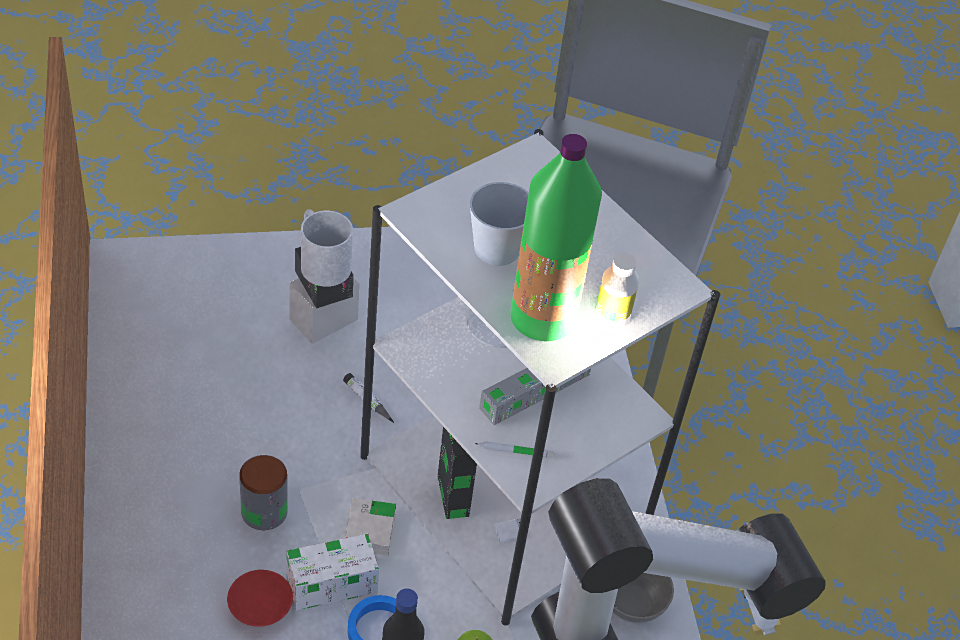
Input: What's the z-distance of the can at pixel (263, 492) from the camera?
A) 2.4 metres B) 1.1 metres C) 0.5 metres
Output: A
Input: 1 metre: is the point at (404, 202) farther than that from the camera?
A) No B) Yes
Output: B
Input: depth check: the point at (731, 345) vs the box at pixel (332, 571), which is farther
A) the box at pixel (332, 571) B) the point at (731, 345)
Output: B
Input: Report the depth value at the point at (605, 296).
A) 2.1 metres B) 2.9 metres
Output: A
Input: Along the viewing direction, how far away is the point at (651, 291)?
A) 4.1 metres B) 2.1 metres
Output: B
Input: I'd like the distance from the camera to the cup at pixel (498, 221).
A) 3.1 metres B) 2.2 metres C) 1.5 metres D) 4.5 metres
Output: B
